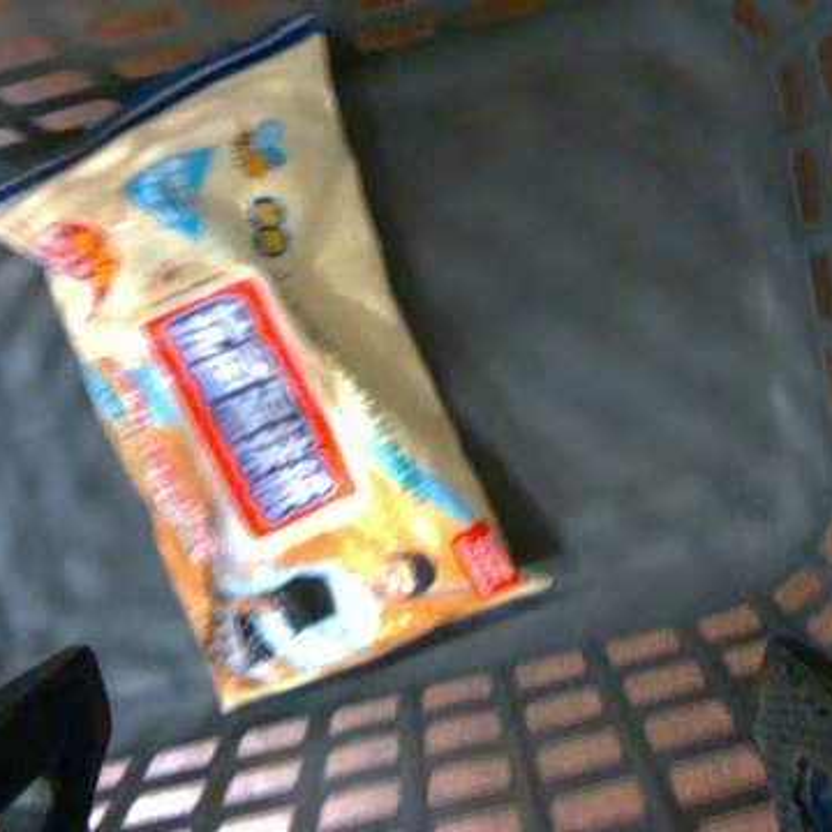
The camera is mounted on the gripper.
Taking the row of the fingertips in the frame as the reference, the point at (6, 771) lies below it.
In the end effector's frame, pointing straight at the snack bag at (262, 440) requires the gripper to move down.
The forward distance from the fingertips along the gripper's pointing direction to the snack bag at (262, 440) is 15.8 cm.
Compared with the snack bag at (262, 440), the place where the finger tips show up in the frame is lower.
